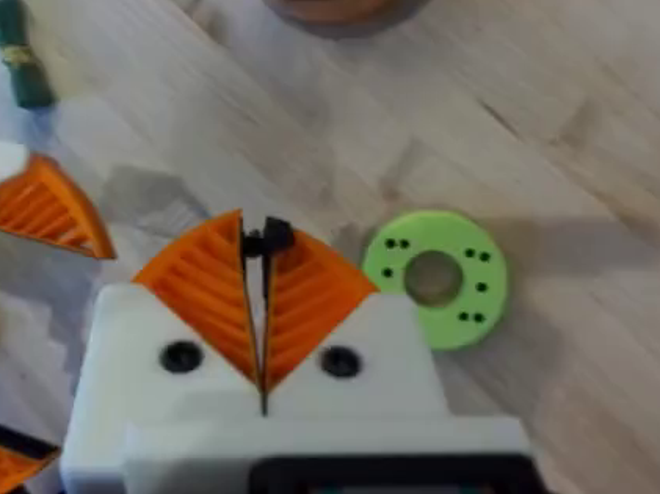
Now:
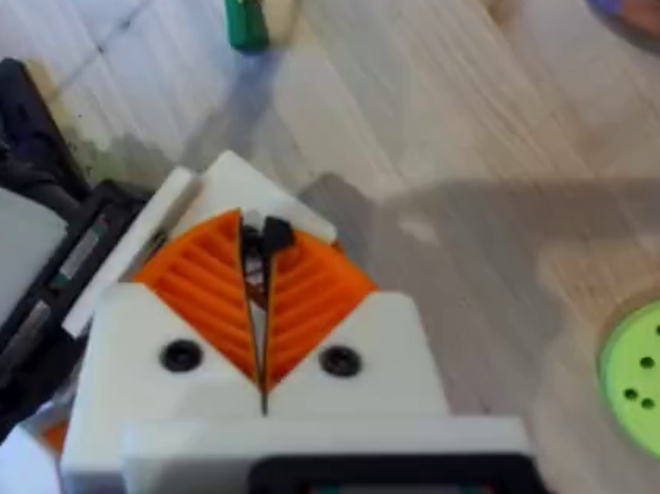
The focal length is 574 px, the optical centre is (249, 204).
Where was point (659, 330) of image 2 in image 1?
[387, 244]
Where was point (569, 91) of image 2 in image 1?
[282, 79]
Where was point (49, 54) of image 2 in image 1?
out of view
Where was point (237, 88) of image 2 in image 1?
[36, 140]
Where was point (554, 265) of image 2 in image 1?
[307, 218]
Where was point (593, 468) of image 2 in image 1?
hidden
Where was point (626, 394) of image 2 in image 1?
hidden
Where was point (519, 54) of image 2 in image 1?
[239, 60]
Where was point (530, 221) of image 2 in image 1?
[281, 187]
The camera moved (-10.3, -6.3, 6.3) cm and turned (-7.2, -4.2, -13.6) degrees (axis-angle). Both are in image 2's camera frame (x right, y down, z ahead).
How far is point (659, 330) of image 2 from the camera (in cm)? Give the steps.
Match in image 1: (387, 244)
Lens distortion: small
With the camera's turn undone = (387, 244) rotated by (7.2, 4.2, 13.6) degrees = (426, 209)
Shift in x = 426 - 659 = -233 px
Pixels from centre = 426 - 249 = 177 px
Depth = (focal length · move right - pixels from centre · move ahead) / shift = (574 · (-10.3) - 177 · 6.3) / (-233) = (-5912.2 - 1115.1) / (-233) = -7027.3 / (-233) = 30.2 cm
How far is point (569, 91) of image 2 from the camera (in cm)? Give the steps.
Match in image 1: (282, 79)
Lens distortion: small
With the camera's turn undone = (282, 79) rotated by (7.2, 4.2, 13.6) degrees = (365, 17)
Shift in x = 365 - 569 = -204 px
Pixels from centre = 365 - 249 = 116 px
Depth = (focal length · move right - pixels from centre · move ahead) / shift = (574 · (-10.3) - 116 · 6.3) / (-204) = (-5912.2 - 730.8) / (-204) = -6643 / (-204) = 32.6 cm
